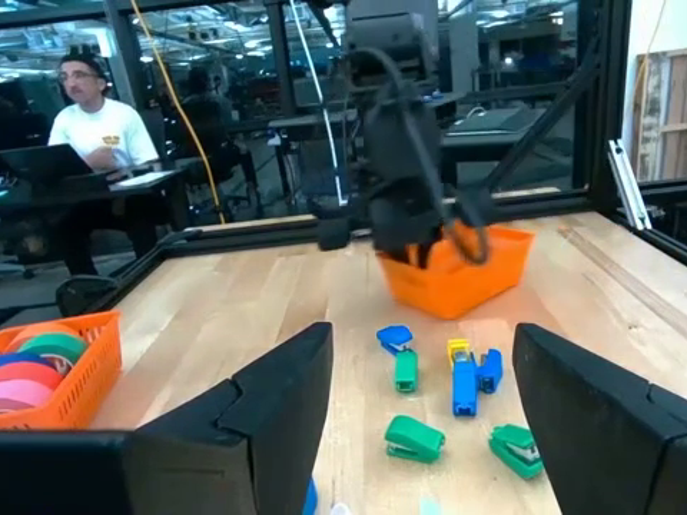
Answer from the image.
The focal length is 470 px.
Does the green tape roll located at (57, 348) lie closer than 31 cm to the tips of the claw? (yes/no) No
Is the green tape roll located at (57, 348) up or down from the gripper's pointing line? Down
